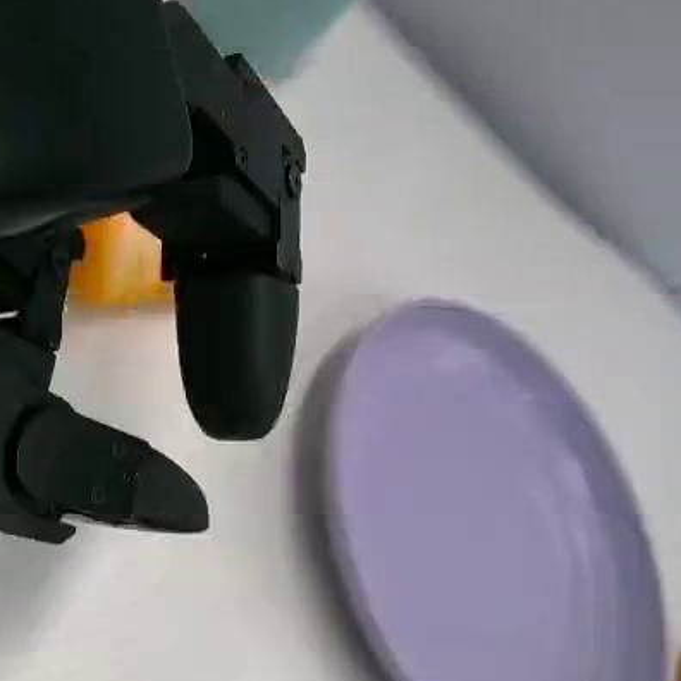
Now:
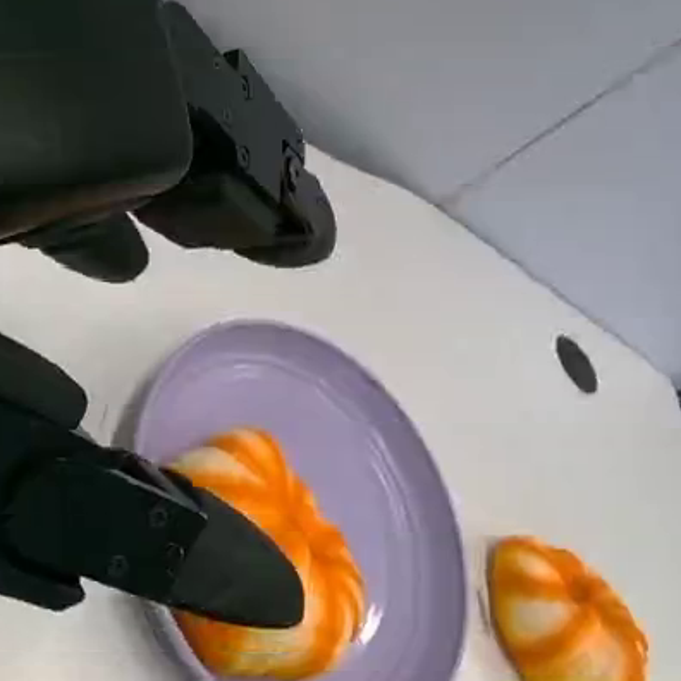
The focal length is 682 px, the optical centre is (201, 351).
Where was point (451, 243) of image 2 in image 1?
[680, 331]
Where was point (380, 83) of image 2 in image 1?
[644, 138]
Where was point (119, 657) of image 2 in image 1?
[276, 577]
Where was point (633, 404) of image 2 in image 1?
out of view
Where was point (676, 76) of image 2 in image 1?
out of view
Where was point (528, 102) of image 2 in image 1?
out of view
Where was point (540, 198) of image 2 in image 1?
out of view
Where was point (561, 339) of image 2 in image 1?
out of view
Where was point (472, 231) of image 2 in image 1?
out of view
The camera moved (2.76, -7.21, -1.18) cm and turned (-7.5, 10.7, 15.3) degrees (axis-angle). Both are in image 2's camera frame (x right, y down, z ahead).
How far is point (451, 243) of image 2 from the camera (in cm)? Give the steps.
Match in image 1: (680, 331)
Lens distortion: too large to triangulate
Estimated depth ≈ 53.7 cm
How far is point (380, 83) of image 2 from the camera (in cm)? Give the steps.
Match in image 1: (644, 138)
Lens distortion: too large to triangulate
Estimated depth ≈ 46.3 cm
